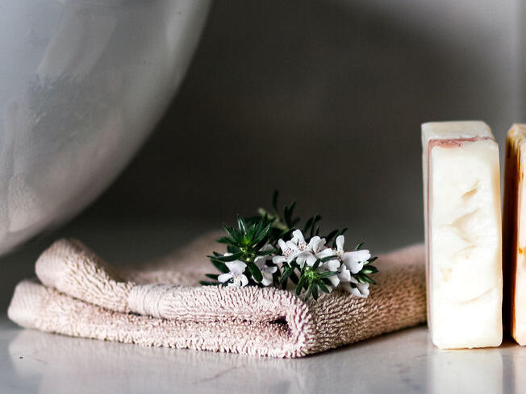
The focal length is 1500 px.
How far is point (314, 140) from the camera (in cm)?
72.4
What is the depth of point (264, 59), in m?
0.717
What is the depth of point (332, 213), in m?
0.724
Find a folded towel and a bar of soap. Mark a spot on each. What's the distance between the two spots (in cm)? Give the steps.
Folded towel: pixel (210, 309), depth ≈ 53.9 cm
Bar of soap: pixel (462, 235), depth ≈ 52.0 cm
Offset in the image plane ≈ 9.4 cm
Depth offset = 53.9 − 52.0 = 1.9 cm
Total distance = √(offset in the image plane² + depth offset²) = √(9.4² + 1.9²) = 9.6 cm
